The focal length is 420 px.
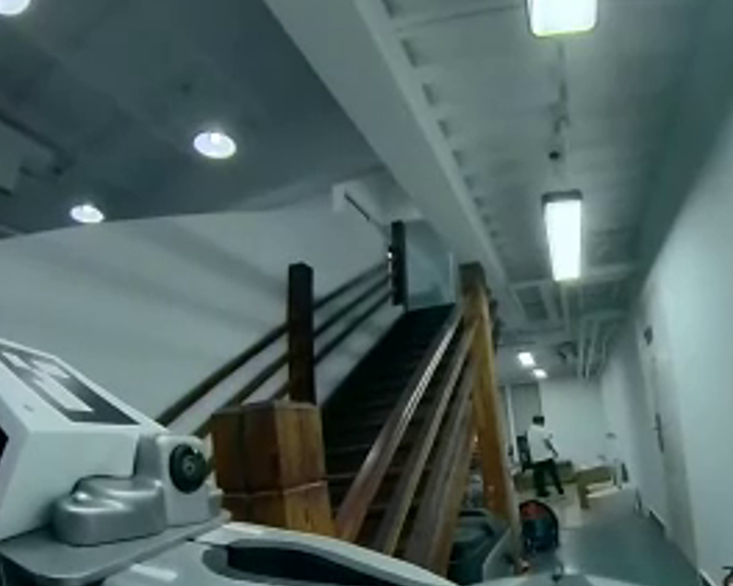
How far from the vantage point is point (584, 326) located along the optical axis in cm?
354.4

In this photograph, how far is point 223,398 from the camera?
266.8 centimetres

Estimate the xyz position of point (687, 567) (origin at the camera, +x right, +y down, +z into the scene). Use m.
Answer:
(1.990, 1.868, 1.843)

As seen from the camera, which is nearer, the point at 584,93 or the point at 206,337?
the point at 584,93

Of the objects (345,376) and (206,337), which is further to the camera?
(345,376)

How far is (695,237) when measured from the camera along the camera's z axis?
1513 millimetres

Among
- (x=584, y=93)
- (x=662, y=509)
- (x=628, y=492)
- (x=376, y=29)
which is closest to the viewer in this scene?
(x=376, y=29)

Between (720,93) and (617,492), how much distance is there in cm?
379.3

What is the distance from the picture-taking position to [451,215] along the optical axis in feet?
7.62

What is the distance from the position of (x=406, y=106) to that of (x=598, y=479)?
3.87m

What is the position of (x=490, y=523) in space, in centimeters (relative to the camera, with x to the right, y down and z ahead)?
(55.6, 118.6, 191.7)

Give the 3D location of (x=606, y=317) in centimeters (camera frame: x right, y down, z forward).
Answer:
(209.7, 17.0, 335.1)

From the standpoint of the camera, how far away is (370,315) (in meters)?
4.50

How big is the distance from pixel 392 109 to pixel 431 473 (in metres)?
1.38

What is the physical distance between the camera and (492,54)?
154.2 centimetres

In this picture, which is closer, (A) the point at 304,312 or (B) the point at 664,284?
(B) the point at 664,284

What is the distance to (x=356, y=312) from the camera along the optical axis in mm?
4348

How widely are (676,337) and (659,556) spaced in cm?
179.1

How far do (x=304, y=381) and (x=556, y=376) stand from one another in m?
2.70

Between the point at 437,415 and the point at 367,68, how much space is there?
4.215 ft

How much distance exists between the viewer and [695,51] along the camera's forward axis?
4.079 feet

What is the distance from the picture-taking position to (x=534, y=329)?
391.6 centimetres

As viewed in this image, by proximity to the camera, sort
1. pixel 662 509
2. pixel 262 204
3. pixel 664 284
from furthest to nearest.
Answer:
pixel 262 204, pixel 662 509, pixel 664 284
